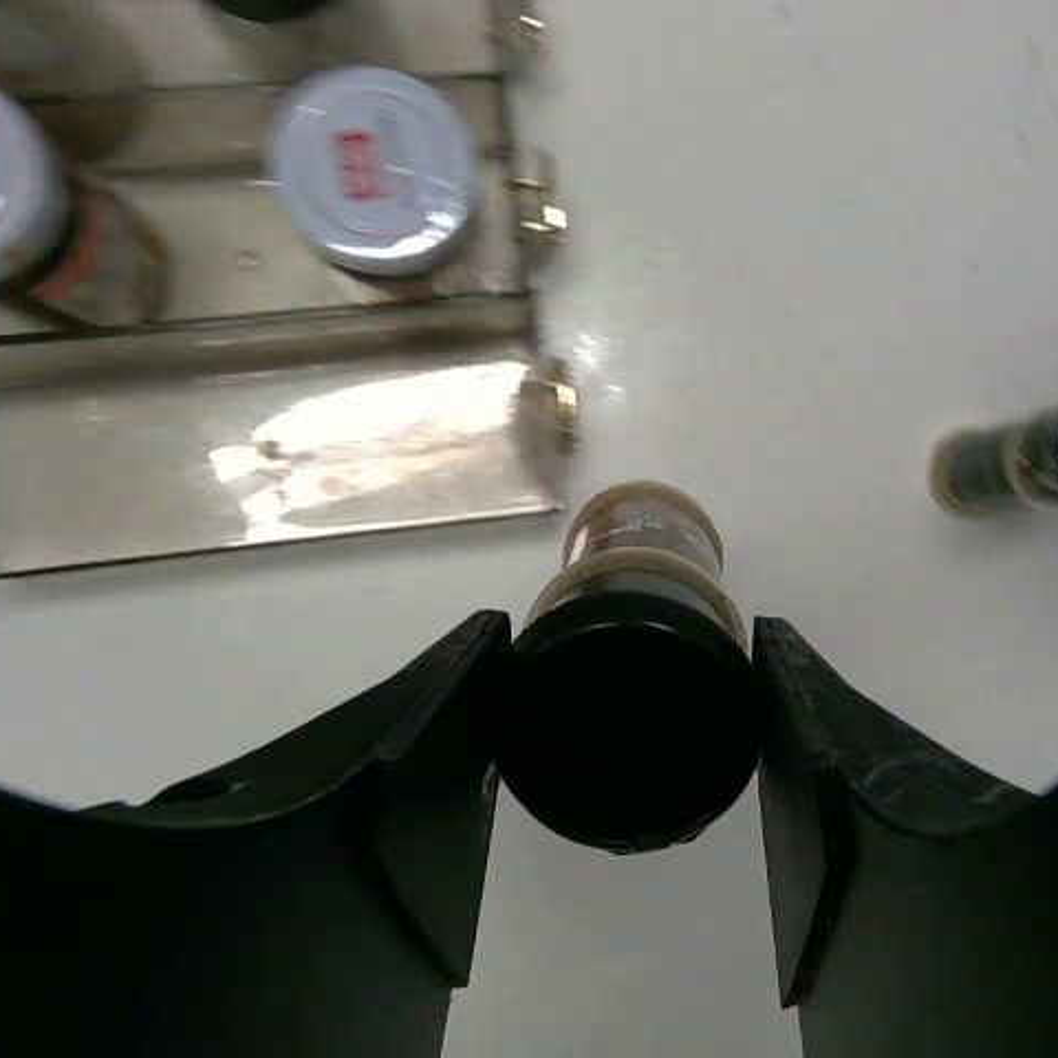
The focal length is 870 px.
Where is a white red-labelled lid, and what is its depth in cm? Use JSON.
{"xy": [373, 155], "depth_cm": 26.5}
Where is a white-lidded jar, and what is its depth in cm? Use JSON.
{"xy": [65, 252], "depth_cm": 27.4}
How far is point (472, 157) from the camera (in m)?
0.27
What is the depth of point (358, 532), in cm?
35.9
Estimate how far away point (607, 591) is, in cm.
12.4
